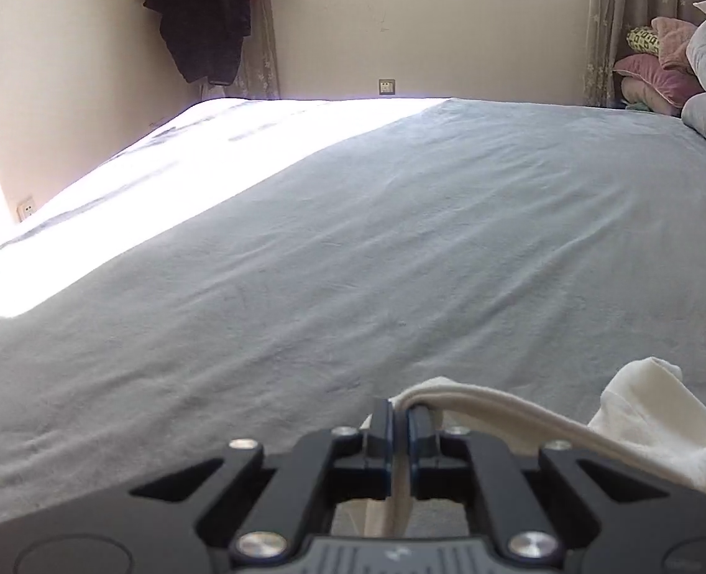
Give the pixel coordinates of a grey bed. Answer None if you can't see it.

(340, 235)

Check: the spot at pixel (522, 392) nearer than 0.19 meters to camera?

No.

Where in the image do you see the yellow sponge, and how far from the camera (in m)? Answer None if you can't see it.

None

